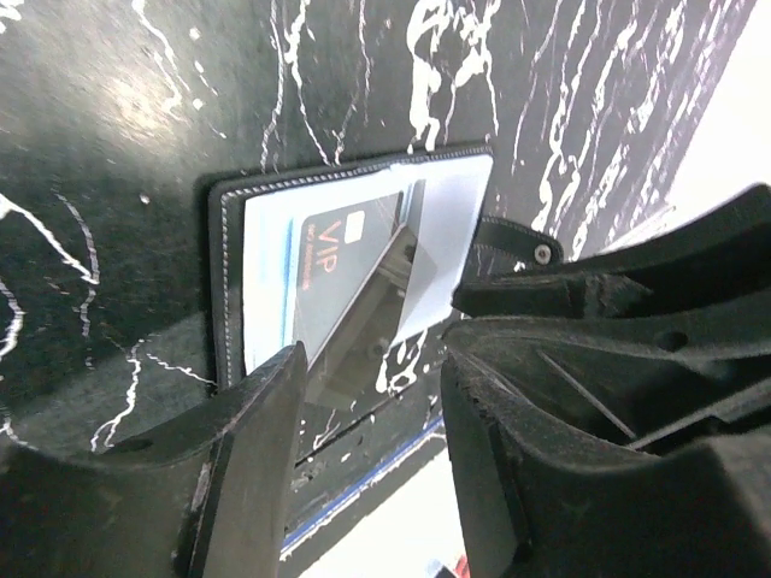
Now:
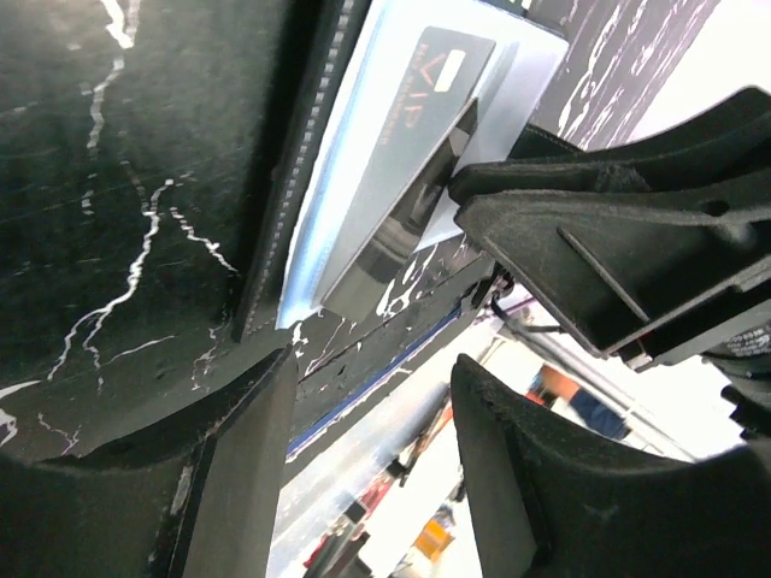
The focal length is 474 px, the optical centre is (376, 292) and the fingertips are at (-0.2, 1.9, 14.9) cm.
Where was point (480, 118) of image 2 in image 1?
[416, 237]
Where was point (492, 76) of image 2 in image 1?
[407, 208]
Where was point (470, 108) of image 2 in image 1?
[400, 235]
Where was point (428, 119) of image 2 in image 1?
[349, 260]
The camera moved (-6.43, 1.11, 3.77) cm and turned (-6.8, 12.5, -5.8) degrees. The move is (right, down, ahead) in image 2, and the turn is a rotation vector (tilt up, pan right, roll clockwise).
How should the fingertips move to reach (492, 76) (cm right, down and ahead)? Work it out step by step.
In image 1: (407, 208)
Lens distortion: small
Corrected for the turn = (407, 208) rotated by (6.8, -12.5, 5.8) degrees = (314, 146)
Disparity in x = 314 − 492 = -178 px
Pixels from centre = 314 − 376 = -62 px
Depth = (focal length × move right − pixels from centre × move ahead) / disparity = (474 × (-6.43) − (-62) × 3.77) / (-178) = (-3047.82 − (-233.74)) / (-178) = -2814.08 / (-178) = 15.8 cm
Right of the camera = (x − centre x) × depth / focal length = (492 − 376) × 15.8 / 474 = 3.9 cm
Down from the camera = (y − centre y) × depth / focal length = (76 − 292) × 15.8 / 474 = -7.2 cm
Offset = (right, down, depth) − fingertips = (3.9, -7.2, 15.8) − (-0.2, 1.9, 14.9) = (4.1, -9.1, 0.9) cm
If I closed now, would that point be between the fingertips? no
